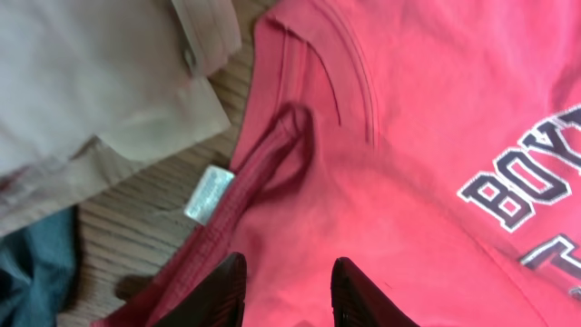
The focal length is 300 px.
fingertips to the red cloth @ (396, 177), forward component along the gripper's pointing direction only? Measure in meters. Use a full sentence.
The approach-axis offset between the TCP and the red cloth @ (396, 177) is 0.073 meters.

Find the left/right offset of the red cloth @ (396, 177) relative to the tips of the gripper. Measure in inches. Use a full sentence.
Lining my fingers up with the red cloth @ (396, 177) takes a sideways move of 2.3 inches right.

